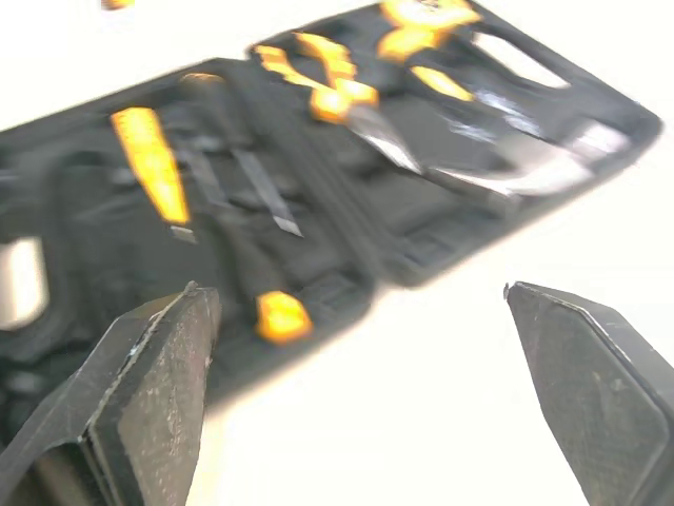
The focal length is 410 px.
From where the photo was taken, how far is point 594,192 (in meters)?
0.230

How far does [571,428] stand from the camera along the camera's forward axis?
0.074 m

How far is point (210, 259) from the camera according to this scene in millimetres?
210

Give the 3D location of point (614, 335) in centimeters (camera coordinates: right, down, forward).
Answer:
(4.4, 1.2, 6.5)

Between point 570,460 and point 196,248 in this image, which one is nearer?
point 570,460

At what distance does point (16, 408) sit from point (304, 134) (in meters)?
0.195

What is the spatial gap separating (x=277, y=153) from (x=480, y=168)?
0.381 feet

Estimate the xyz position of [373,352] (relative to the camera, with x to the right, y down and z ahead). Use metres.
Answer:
(0.017, 0.043, 0.189)

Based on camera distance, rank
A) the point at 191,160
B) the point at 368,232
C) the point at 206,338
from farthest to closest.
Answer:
the point at 191,160, the point at 368,232, the point at 206,338

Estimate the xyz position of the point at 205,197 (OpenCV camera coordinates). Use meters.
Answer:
(-0.073, -0.034, 0.235)

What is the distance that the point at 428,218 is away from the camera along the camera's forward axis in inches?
8.34

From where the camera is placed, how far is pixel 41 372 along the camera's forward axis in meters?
0.188

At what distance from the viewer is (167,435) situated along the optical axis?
0.220 ft

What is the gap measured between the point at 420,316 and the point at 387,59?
0.616 feet

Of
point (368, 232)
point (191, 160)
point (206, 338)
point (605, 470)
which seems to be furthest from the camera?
point (191, 160)

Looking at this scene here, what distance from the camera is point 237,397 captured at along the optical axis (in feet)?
0.592

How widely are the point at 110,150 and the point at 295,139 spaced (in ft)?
0.405

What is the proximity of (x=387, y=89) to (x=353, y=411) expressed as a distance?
0.199 metres

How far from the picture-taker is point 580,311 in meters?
0.071

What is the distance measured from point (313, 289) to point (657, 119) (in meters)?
0.222

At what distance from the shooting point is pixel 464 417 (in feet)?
0.557

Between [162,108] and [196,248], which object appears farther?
[162,108]

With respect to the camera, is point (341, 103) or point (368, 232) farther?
point (341, 103)
